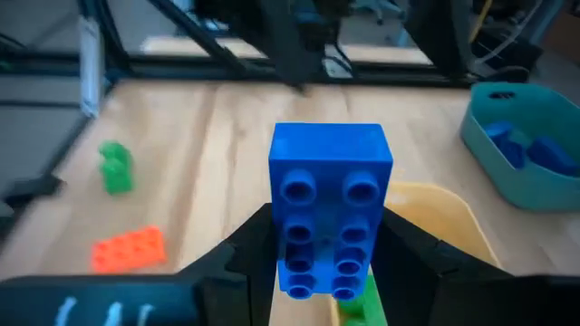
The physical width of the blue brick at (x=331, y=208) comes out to 32 millimeters.
